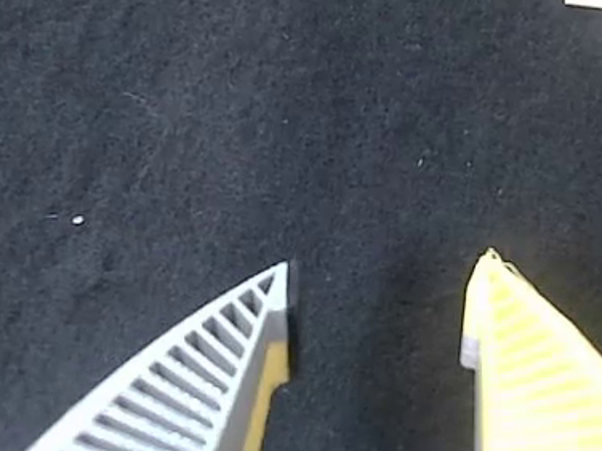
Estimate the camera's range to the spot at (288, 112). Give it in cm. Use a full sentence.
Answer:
The camera sees the spot at (288, 112) at a depth of 16.3 cm.
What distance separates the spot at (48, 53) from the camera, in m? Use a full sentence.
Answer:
The distance between the lens and the spot at (48, 53) is 0.178 m.
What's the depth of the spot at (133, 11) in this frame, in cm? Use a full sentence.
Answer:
The spot at (133, 11) lies at roughly 17.6 cm from the camera.
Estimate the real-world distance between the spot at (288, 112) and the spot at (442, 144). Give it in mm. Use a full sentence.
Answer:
Going straight from the spot at (288, 112) to the spot at (442, 144) covers 35 mm.
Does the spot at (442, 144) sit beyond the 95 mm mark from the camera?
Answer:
yep
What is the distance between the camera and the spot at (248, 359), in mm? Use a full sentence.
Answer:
Relative to the camera, the spot at (248, 359) sits at a depth of 109 mm.
